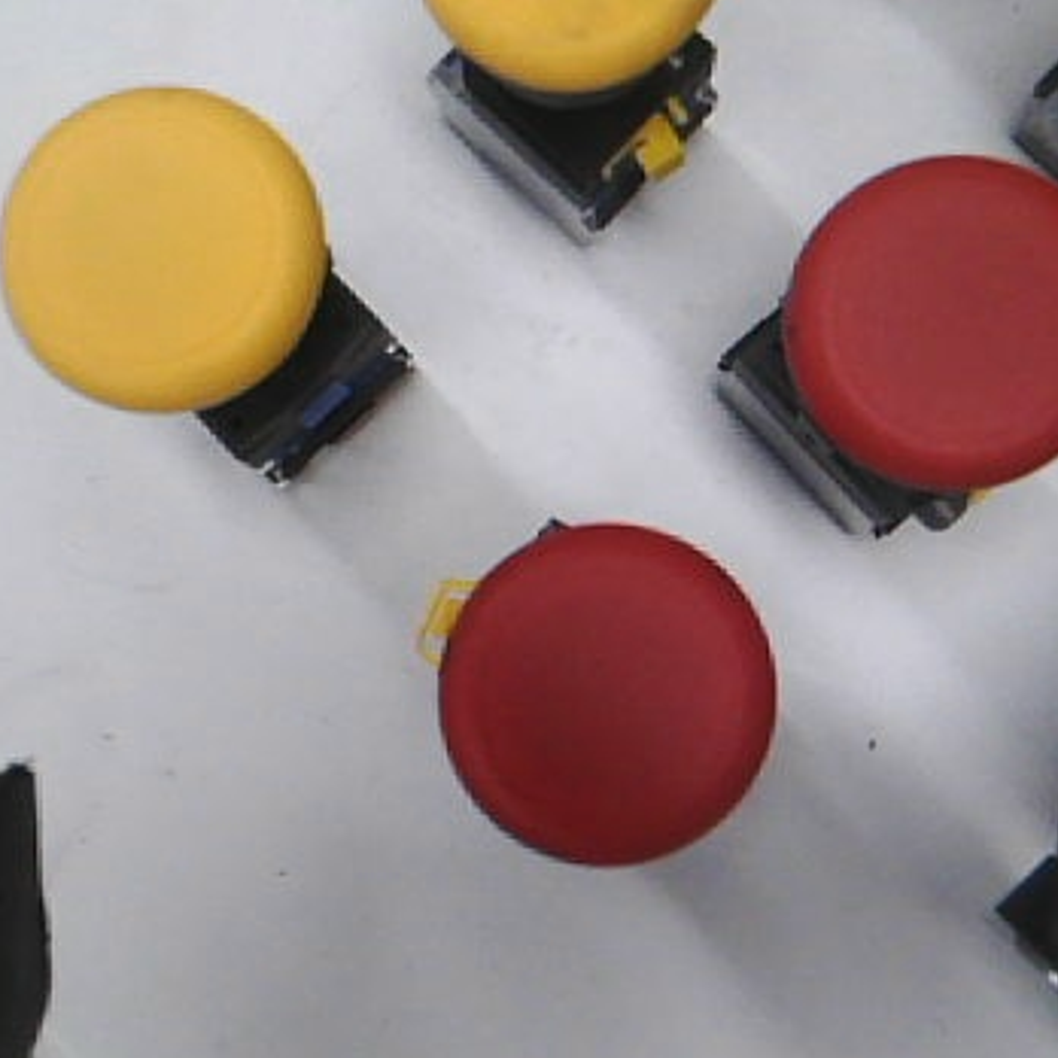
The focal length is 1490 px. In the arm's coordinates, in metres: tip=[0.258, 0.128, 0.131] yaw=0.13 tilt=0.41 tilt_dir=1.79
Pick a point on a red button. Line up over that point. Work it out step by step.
Red button: at (603, 679)
Going straight down, the gripper lands at: (550, 836)
Error right in the picture ≈ 0.005 m
Error up in the picture ≈ 0.017 m
Picture right, in the arm's axes = (cos(yaw), sin(yaw)) = (cos(0.13), sin(0.13)) = (0.992, 0.130)
Picture up, in the arm's axes = (-sin(yaw), cos(yaw)) = (-0.130, 0.992)
Move = error right × picture right + error up × picture up = 0.005 × (0.992, 0.130) + 0.017 × (-0.130, 0.992) = (0.003, 0.018) m
New position = tip + move = (0.258, 0.128) + (0.003, 0.018) = (0.261, 0.146) m
Distance to move = √(0.003² + 0.018²) = 0.018 m
Lined up to begin with (within 0.02 m)? 0.018 < 0.02, so yes
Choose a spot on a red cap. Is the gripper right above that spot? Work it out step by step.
Red cap: at (956, 314)
Going straight down, the gripper lands at: (550, 836)
Error right in the picture ≈ 0.044 m
Error up in the picture ≈ 0.061 m
Picture right, in the arm's axes = (cos(yaw), sin(yaw)) = (cos(0.13), sin(0.13)) = (0.992, 0.130)
Picture up, in the arm's axes = (-sin(yaw), cos(yaw)) = (-0.130, 0.992)
Move = error right × picture right + error up × picture up = 0.044 × (0.992, 0.130) + 0.061 × (-0.130, 0.992) = (0.036, 0.066) m
New position = tip + move = (0.258, 0.128) + (0.036, 0.066) = (0.294, 0.194) m
Distance to move = √(0.036² + 0.066²) = 0.075 m
Lined up (within 0.02 m)? 0.075 ≥ 0.02, so no
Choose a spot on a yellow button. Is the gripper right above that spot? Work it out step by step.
Yellow button: at (165, 259)
Going straight down, the gripper lands at: (550, 836)
Error right in the picture ≈ -0.046 m
Error up in the picture ≈ 0.064 m
Picture right, in the arm's axes = (cos(yaw), sin(yaw)) = (cos(0.13), sin(0.13)) = (0.992, 0.130)
Picture up, in the arm's axes = (-sin(yaw), cos(yaw)) = (-0.130, 0.992)
Move = error right × picture right + error up × picture up = -0.046 × (0.992, 0.130) + 0.064 × (-0.130, 0.992) = (-0.054, 0.058) m
New position = tip + move = (0.258, 0.128) + (-0.054, 0.058) = (0.204, 0.186) m
Distance to move = √((-0.054)² + 0.058²) = 0.079 m
Lined up (within 0.02 m)? 0.079 ≥ 0.02, so no
